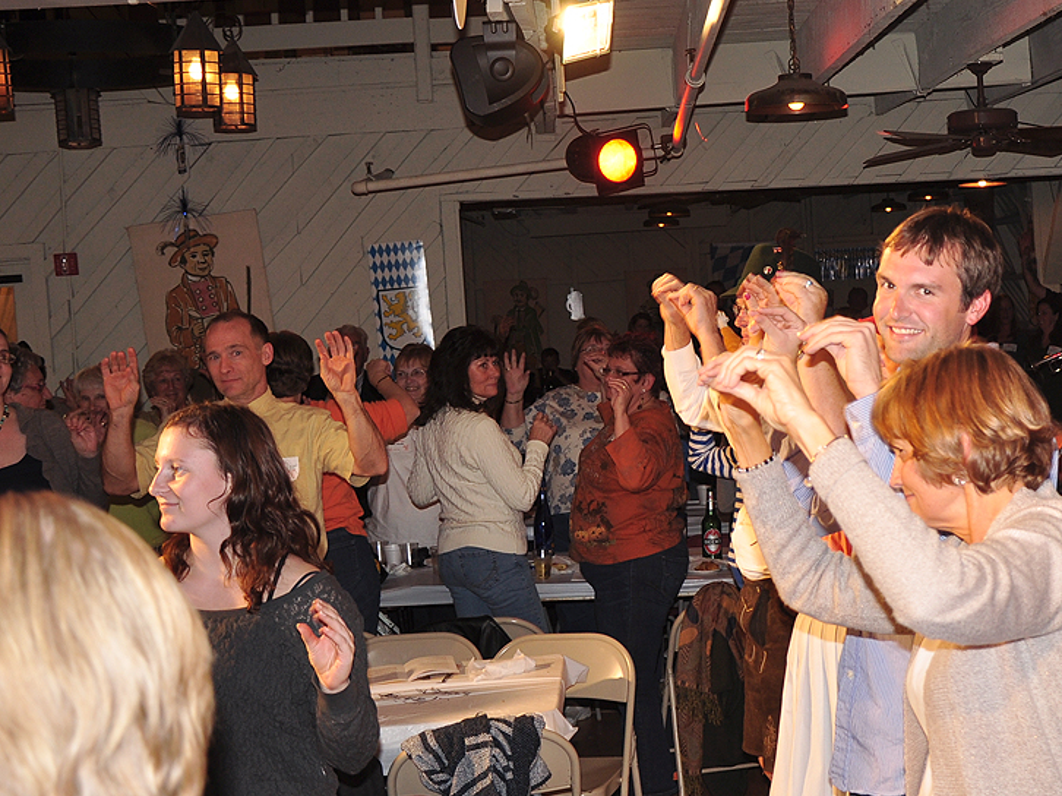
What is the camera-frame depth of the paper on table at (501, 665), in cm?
432.0
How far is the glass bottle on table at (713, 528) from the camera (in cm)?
580.5
